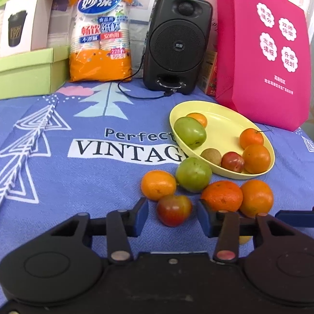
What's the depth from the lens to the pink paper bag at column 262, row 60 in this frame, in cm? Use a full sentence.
Along the camera's viewing axis, the pink paper bag at column 262, row 60 is 30.4 cm out.
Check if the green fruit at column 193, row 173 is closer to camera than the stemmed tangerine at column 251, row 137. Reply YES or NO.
YES
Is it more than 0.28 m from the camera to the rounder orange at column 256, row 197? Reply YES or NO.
NO
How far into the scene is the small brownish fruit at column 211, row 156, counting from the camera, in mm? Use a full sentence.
The small brownish fruit at column 211, row 156 has a depth from the camera of 216 mm.
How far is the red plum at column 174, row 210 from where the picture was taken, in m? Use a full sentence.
The distance from the camera to the red plum at column 174, row 210 is 0.147 m.
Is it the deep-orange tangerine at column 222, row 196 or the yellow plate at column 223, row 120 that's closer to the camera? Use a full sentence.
Weighing the deep-orange tangerine at column 222, row 196 against the yellow plate at column 223, row 120 for camera distance, the nearer is the deep-orange tangerine.
